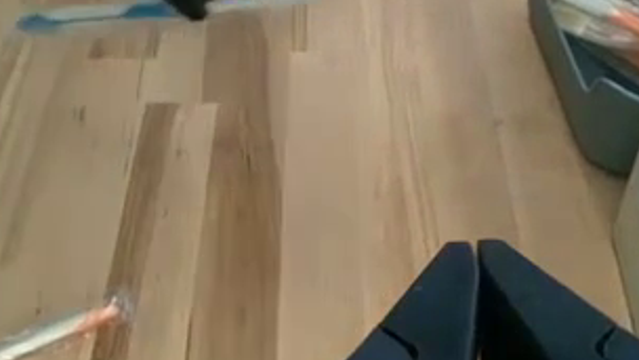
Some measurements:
<question>Report the depth value at the surface at <349, 1>. Report lengths in mm. Just the number.</question>
<answer>504</answer>
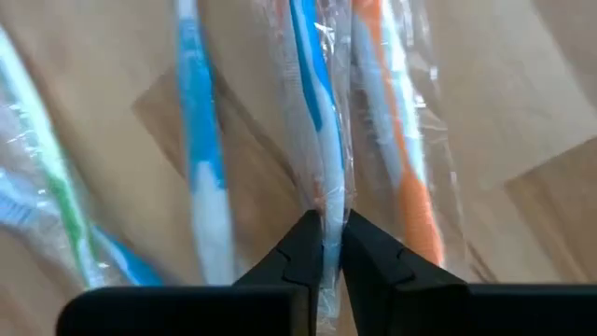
<question>Report the depth value at the blue toothbrush at pixel <315, 121>. Report lengths in mm. Just the number.</question>
<answer>99</answer>
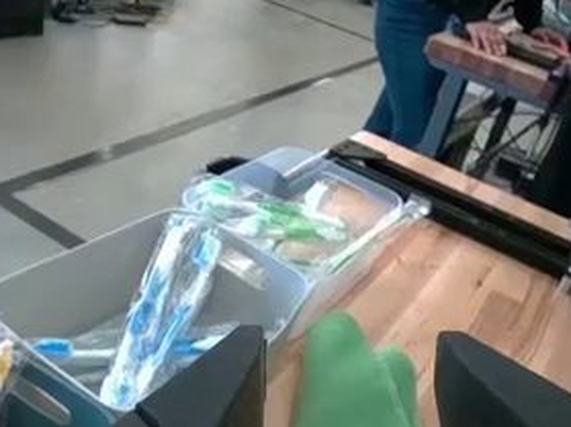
<question>Report the depth value at the surface at <344, 13>. Report lengths in mm. Just the number.</question>
<answer>5464</answer>
